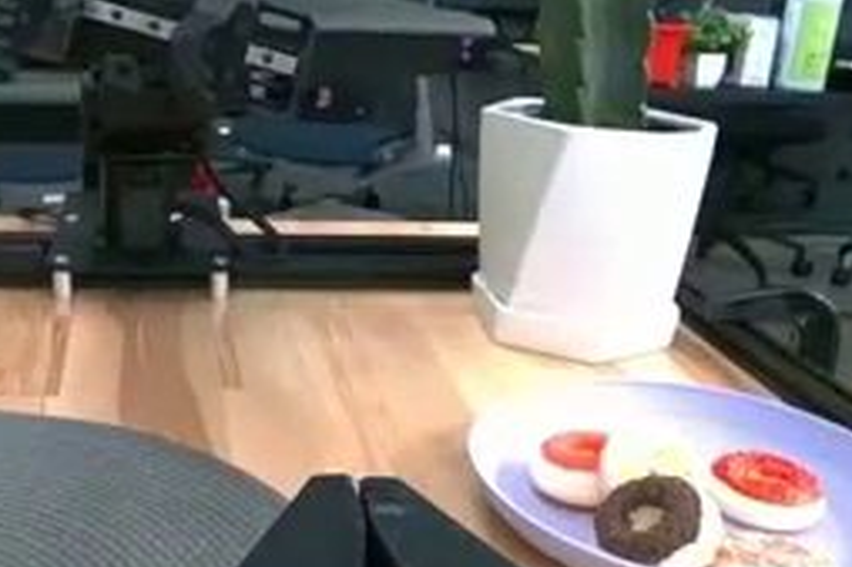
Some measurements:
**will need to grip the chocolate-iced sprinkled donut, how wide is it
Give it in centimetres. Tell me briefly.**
3.8 centimetres

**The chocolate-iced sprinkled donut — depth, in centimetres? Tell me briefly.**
42.5 centimetres or so.

